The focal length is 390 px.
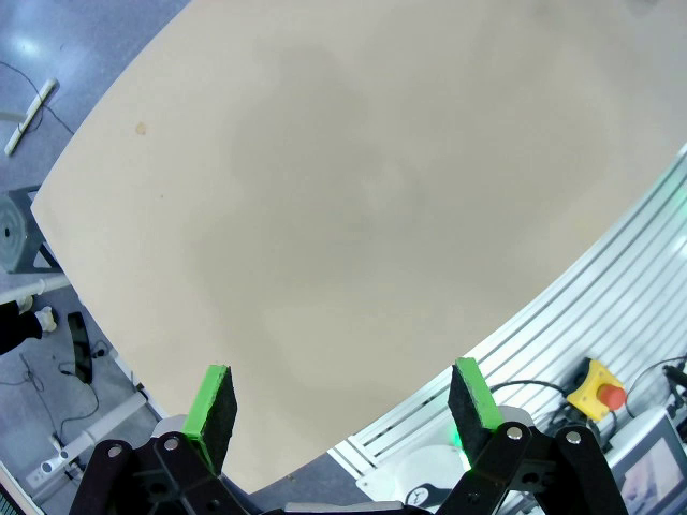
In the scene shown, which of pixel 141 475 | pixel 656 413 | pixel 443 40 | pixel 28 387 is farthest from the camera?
pixel 28 387

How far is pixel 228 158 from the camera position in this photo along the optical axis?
1.488 ft

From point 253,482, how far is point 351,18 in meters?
0.651

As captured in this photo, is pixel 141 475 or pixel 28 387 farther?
pixel 28 387

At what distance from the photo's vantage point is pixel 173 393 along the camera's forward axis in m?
0.509

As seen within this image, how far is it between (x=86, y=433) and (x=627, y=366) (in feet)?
5.203

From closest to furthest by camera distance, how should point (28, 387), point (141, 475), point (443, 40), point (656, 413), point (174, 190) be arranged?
1. point (141, 475)
2. point (443, 40)
3. point (174, 190)
4. point (656, 413)
5. point (28, 387)

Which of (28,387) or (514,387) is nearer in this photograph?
(514,387)

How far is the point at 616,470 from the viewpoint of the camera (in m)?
0.518

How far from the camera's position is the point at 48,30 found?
1.371 meters

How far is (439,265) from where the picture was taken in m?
0.439

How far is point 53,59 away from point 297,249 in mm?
1998

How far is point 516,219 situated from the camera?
0.420m

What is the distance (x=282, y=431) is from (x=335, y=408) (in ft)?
0.278

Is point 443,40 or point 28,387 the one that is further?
point 28,387

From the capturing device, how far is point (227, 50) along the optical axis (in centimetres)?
43.5

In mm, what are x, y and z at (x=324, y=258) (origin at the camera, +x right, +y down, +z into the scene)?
(-21, -9, 455)

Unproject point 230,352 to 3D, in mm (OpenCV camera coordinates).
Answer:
(-146, 113, 487)

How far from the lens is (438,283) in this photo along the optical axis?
442 millimetres

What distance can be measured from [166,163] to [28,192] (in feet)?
4.057

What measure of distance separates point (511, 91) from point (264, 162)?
308 mm

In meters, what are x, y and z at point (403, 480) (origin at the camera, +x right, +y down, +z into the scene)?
(0.099, 0.349, 0.565)

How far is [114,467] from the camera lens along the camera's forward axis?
3.41 inches
